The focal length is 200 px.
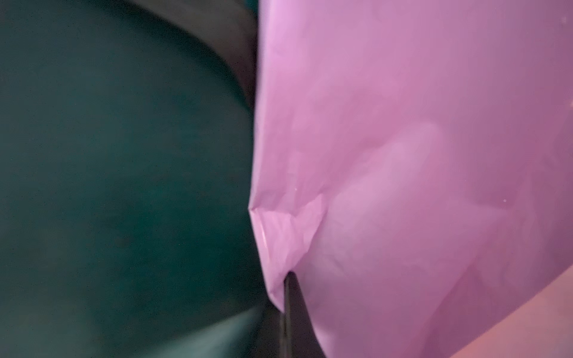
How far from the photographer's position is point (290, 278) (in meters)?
0.090

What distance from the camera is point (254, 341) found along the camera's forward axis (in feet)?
0.202

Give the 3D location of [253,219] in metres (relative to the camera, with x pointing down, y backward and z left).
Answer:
(0.018, -0.085, 0.013)

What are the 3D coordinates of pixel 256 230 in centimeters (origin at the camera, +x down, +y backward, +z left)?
(2.3, -8.5, 1.2)

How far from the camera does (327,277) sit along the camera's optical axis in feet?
0.360

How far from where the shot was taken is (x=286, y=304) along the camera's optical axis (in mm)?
76

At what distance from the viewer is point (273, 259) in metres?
0.086

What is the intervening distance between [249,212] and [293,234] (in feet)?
0.074

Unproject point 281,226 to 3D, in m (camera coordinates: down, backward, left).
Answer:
(0.022, -0.089, 0.001)

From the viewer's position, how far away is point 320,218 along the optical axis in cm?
9.7

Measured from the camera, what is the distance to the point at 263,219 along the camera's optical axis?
86mm

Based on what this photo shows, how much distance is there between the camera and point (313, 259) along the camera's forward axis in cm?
10.5

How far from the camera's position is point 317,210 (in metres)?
0.095
